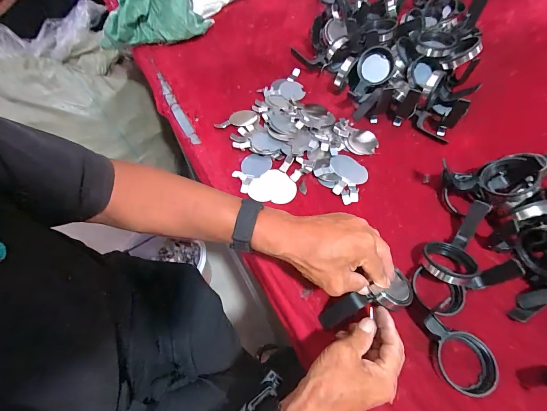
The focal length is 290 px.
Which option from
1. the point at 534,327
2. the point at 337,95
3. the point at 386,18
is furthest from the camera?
the point at 386,18

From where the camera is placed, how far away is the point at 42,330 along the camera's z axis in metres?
0.310

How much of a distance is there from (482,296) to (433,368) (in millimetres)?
142

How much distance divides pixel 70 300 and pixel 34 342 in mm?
48

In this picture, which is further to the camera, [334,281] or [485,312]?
[485,312]

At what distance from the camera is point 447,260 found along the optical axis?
0.456 meters

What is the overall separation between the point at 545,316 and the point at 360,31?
0.625m

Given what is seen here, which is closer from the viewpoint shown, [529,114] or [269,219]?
[269,219]

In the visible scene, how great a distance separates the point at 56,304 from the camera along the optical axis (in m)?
0.324

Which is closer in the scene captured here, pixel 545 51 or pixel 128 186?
pixel 128 186

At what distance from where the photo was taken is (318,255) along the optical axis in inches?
13.25

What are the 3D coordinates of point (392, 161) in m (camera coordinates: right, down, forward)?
(0.227, -0.084, 0.559)

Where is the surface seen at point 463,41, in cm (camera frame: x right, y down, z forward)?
(38.8, -33.4, 59.7)

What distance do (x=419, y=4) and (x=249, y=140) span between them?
0.677 meters

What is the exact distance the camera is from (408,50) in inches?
25.20

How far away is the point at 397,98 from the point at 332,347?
0.494 meters

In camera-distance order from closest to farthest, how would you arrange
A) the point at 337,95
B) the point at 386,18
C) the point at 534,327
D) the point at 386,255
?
the point at 386,255 → the point at 534,327 → the point at 337,95 → the point at 386,18

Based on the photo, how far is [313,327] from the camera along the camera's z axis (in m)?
0.408

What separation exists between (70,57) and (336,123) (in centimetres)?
89.9

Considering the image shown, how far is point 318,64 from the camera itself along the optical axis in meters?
0.672

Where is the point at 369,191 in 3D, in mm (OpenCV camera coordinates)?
(172, -25, 523)

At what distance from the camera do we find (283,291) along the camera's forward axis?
43.3 cm

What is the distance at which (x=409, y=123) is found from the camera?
60.3 centimetres
